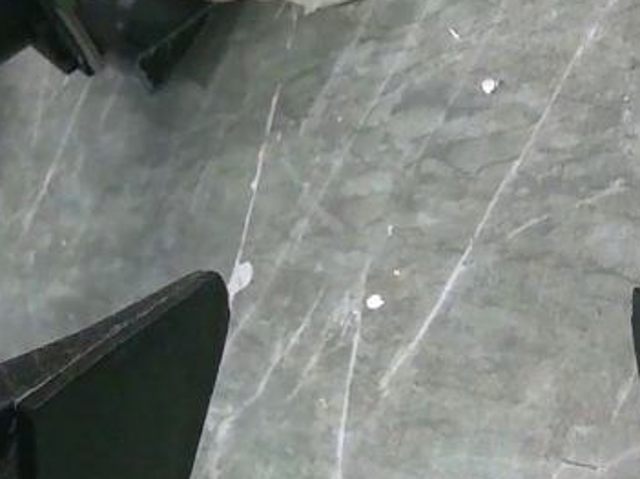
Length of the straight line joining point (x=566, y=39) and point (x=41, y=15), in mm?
Around 221 millimeters, point to point.

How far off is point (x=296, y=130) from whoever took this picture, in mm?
About 358 millimeters.

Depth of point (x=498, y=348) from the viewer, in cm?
27.1 centimeters from the camera.

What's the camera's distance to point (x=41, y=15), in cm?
It's 35.3 centimeters away.

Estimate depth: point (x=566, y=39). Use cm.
The camera is 26.7 centimeters from point (x=566, y=39).

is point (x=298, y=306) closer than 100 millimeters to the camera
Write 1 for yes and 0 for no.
0

